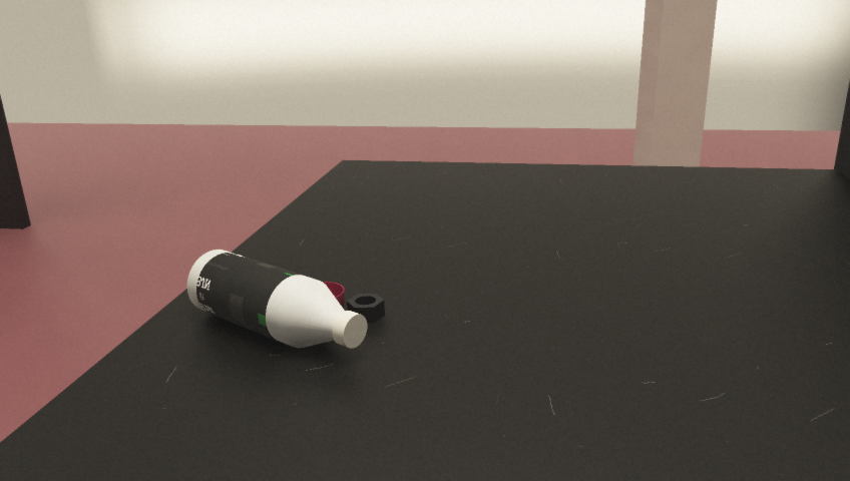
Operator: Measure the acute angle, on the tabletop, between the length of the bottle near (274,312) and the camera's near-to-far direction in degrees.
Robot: 52
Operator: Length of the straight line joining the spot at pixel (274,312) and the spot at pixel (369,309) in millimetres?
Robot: 102
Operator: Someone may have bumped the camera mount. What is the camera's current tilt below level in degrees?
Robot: 20
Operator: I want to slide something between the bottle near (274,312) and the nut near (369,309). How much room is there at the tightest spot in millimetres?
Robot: 26
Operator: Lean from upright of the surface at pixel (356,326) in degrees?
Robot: 0
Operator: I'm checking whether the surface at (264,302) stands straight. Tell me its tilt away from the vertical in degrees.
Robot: 30
